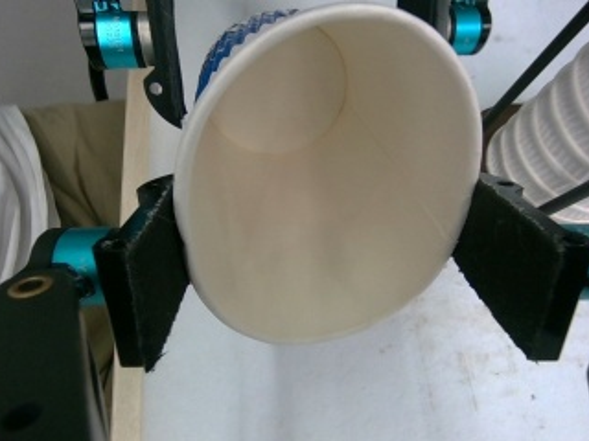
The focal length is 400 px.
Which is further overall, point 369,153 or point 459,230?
point 369,153

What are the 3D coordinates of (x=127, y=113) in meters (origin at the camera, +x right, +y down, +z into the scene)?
(-0.103, -0.067, 0.247)

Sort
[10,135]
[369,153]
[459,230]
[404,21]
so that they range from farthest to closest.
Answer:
1. [10,135]
2. [369,153]
3. [459,230]
4. [404,21]

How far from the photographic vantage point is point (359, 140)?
14.4cm

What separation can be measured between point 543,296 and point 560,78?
0.167 m

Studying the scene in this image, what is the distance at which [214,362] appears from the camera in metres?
0.199

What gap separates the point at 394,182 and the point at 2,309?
10.2 centimetres

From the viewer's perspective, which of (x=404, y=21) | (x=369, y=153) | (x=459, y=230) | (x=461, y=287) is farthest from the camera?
(x=461, y=287)

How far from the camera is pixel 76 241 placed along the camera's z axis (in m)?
0.081

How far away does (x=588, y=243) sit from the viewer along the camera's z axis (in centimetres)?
6.9

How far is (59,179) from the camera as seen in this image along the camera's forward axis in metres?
0.311

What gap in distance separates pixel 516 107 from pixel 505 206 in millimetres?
225

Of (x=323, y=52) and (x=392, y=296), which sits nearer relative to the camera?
(x=392, y=296)

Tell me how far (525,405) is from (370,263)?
0.154m

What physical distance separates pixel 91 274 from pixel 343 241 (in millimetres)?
78

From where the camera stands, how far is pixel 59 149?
319 millimetres

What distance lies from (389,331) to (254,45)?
0.179 m

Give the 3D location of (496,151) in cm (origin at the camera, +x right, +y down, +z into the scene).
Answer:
(12.0, -4.1, 23.8)

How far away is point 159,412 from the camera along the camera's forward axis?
0.188 m

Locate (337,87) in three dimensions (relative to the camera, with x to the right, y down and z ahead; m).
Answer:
(0.016, -0.051, 0.152)

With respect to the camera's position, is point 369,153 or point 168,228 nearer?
point 168,228

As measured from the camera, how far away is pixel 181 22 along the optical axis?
27.5 centimetres

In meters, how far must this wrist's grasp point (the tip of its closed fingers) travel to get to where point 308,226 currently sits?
0.027

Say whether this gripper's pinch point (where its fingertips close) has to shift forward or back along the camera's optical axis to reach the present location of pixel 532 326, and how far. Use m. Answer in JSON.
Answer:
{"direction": "back", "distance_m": 0.034}

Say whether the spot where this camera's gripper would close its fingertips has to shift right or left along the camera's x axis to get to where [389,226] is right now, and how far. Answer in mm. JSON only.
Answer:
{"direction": "right", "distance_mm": 21}

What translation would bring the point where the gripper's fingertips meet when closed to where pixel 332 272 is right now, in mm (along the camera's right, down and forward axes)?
(3, 10, 12)

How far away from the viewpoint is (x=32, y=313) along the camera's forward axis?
6.1 cm
